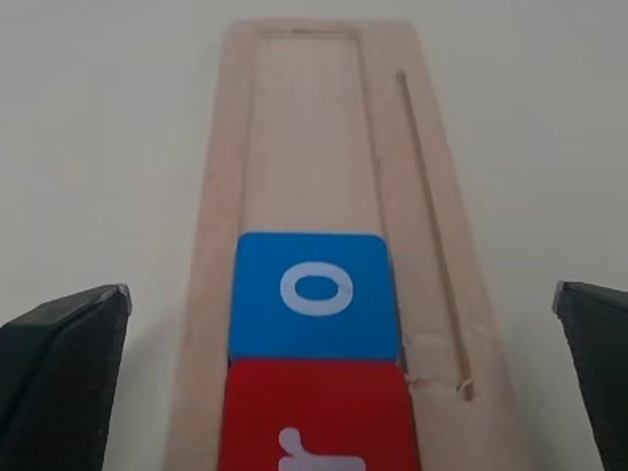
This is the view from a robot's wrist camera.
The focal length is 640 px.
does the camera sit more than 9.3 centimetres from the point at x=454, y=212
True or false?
true

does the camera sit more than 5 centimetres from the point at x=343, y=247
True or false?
true

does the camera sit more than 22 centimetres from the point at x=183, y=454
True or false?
false

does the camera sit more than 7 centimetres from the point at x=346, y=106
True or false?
true

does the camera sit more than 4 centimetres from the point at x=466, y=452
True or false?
true

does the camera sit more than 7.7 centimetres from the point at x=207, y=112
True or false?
true

